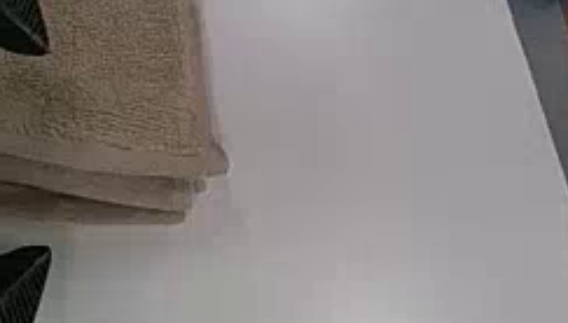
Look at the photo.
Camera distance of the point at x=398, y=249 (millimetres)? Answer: 275
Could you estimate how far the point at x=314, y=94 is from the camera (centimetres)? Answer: 27.5
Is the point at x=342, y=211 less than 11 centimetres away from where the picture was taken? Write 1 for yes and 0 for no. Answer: 0
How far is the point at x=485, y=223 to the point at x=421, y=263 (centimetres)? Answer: 5.5
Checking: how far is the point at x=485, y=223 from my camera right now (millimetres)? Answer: 308
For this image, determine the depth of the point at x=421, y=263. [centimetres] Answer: 27.9
